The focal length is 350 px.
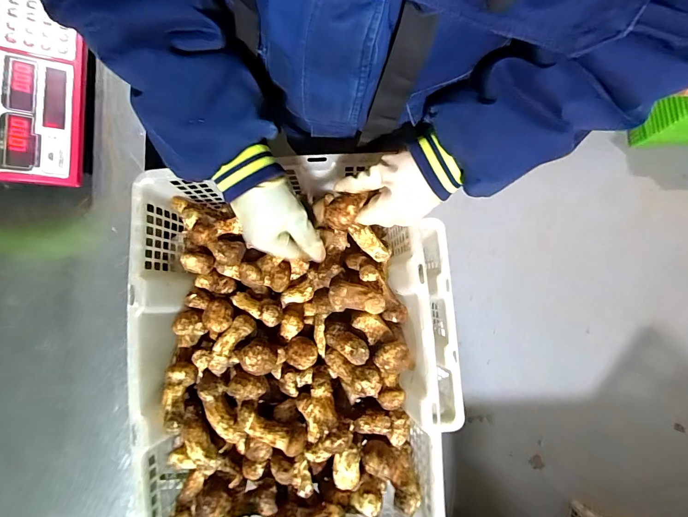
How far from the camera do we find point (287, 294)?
497mm

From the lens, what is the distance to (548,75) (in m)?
0.27

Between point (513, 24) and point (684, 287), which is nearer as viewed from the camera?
point (513, 24)

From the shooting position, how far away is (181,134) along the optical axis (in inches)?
11.46

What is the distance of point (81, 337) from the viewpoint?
0.45m

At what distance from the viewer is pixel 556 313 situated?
1215 millimetres

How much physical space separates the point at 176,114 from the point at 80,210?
0.978 feet

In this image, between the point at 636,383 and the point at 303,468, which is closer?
the point at 303,468

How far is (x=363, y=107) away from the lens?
355mm

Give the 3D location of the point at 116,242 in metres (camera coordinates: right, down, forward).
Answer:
(-0.313, -0.022, 0.475)

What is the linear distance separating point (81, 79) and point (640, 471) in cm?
174.7

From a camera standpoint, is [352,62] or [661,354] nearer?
[352,62]

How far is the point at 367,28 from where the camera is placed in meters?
0.28

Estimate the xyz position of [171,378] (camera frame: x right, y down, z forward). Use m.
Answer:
(-0.219, 0.152, 0.439)

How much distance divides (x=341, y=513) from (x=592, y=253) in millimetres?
1302

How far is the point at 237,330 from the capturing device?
453 mm

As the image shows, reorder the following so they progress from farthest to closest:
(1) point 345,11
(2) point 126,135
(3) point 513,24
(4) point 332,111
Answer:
1. (2) point 126,135
2. (4) point 332,111
3. (1) point 345,11
4. (3) point 513,24

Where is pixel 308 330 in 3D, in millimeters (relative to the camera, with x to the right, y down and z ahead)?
(-51, 105, 505)

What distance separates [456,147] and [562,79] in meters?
0.09

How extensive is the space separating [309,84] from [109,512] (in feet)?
1.83

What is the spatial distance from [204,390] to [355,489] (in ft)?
0.75

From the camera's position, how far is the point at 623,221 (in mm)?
1283

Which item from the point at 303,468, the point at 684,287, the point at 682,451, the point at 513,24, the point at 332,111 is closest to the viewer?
the point at 513,24
